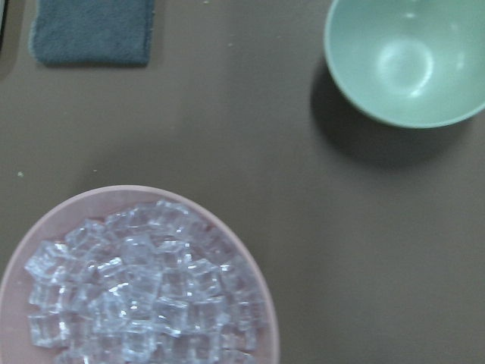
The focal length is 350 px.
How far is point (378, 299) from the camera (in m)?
0.297
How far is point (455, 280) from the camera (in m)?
0.289
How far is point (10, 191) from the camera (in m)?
0.358
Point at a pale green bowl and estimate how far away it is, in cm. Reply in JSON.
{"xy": [406, 58], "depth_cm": 30.0}
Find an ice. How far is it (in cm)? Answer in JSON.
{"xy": [49, 329], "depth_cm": 27.0}
